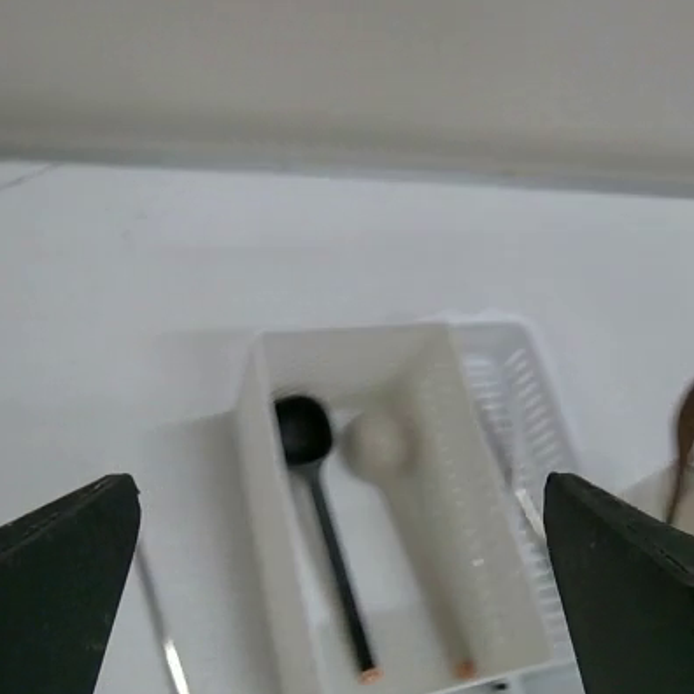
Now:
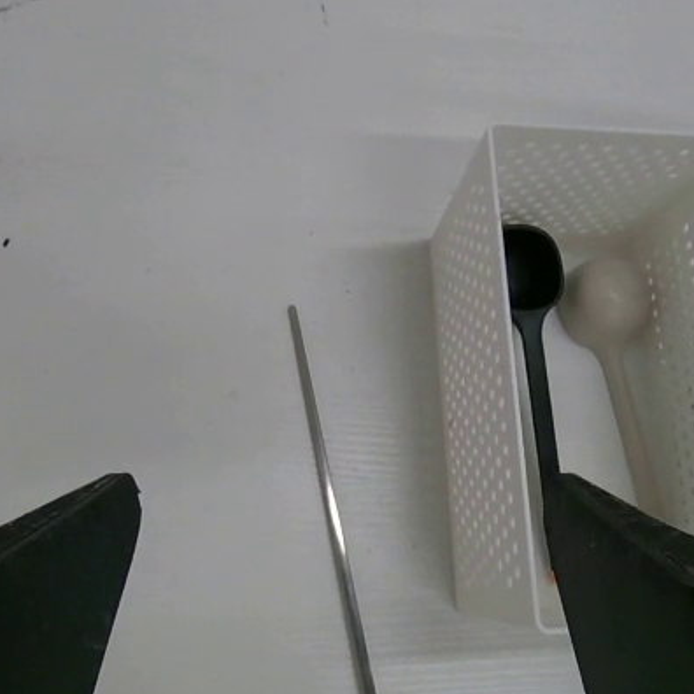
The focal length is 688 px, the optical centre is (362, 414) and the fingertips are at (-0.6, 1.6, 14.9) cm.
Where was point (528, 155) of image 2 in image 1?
[291, 348]
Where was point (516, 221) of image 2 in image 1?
[293, 392]
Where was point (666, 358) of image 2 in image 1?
[429, 483]
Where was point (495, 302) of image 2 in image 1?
[273, 465]
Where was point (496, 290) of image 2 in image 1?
[273, 456]
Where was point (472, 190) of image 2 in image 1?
[252, 377]
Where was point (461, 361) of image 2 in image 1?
[262, 510]
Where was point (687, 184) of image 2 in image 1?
[417, 353]
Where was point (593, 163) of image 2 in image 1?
[341, 348]
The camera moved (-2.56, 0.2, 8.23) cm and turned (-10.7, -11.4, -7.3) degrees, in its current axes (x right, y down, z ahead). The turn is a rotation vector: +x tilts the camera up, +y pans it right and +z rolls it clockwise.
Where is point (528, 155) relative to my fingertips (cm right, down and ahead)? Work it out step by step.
Match in image 1: (291, 348)
Lens distortion: small
With the camera's turn undone = (291, 348) rotated by (10.7, 11.4, 7.3) degrees = (446, 214)
Parallax in x = 446 − 528 = -82 px
Pixels from centre = 446 − 362 = 84 px
Depth = (focal length × move right − pixels from centre × move ahead) ÷ parallax = (688 × (-2.56) − 84 × 8.23) ÷ (-82) = (-1761.28 − 691.32) ÷ (-82) = -2452.6 ÷ (-82) = 29.9 cm
Right of the camera ≈ 7.3 cm
Down from the camera ≈ -11.4 cm
Offset = (right, down, depth) − fingertips = (7.3, -11.4, 29.9) − (-0.6, 1.6, 14.9) = (7.9, -13.0, 15.0) cm
Between the fingers? no
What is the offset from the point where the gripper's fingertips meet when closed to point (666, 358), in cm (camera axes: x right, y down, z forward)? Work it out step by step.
Match in image 1: (429, 483)
Lens distortion: small
With the camera's turn undone = (429, 483) rotated by (10.7, 11.4, 7.3) degrees = (570, 372)
Parallax in x = 570 − 666 = -96 px
Pixels from centre = 570 − 362 = 208 px
Depth = (focal length × move right − pixels from centre × move ahead) ÷ parallax = (688 × (-2.56) − 208 × 8.23) ÷ (-96) = (-1761.28 − 1711.84) ÷ (-96) = -3473.12 ÷ (-96) = 36.2 cm
Right of the camera ≈ 16.1 cm
Down from the camera ≈ -3.0 cm
Offset = (right, down, depth) − fingertips = (16.1, -3.0, 36.2) − (-0.6, 1.6, 14.9) = (16.7, -4.6, 21.3) cm
Between the fingers? no
